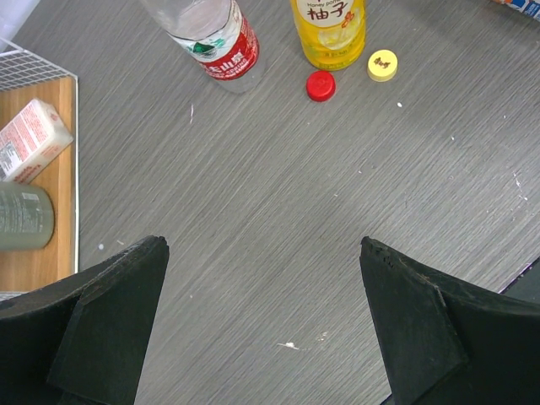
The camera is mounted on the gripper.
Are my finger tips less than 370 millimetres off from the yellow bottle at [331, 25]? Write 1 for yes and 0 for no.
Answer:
1
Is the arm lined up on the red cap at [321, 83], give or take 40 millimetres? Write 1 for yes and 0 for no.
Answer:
0
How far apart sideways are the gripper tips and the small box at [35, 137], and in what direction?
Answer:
Maybe 29.6 centimetres left.
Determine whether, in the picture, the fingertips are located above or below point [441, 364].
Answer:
In the picture, the fingertips are above point [441, 364].
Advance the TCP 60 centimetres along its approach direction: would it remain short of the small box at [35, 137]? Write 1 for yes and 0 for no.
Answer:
0
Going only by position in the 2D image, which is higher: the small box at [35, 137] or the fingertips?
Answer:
The small box at [35, 137] is higher in the 2D image.
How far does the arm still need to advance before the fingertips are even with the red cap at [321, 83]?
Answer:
Roughly 24.2 centimetres ahead of the tips.
